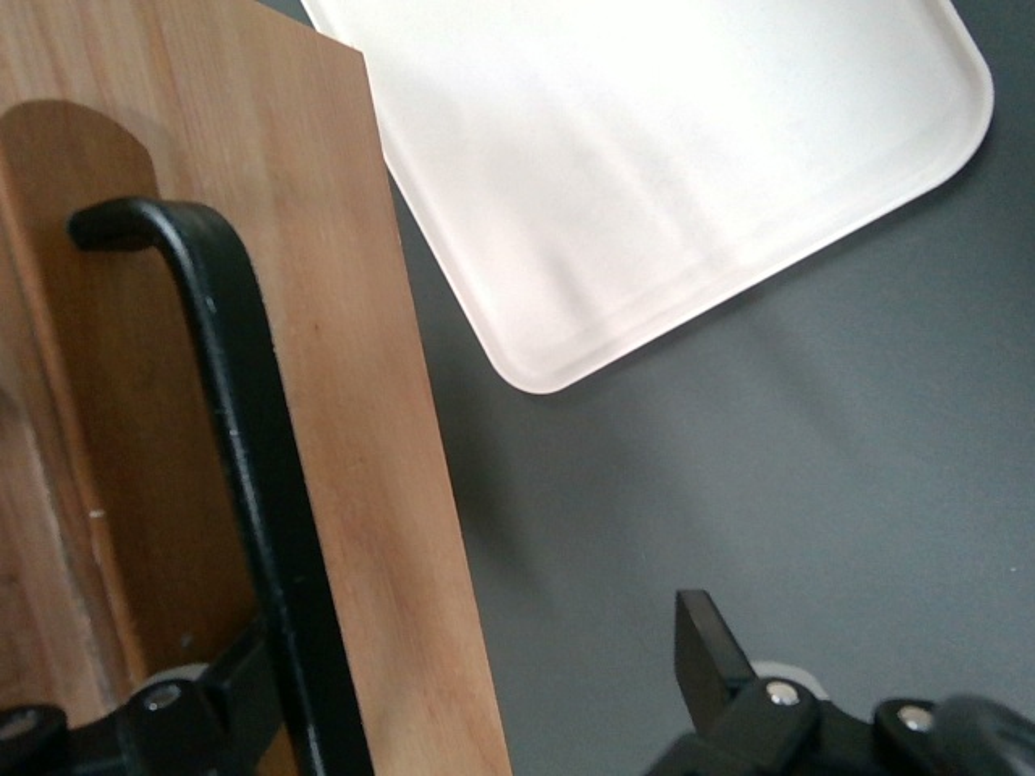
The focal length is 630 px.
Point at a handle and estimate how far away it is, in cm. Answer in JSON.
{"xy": [202, 249], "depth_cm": 10.9}
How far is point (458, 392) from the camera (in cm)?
40.4
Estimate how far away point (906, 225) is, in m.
0.28
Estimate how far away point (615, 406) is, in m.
0.36
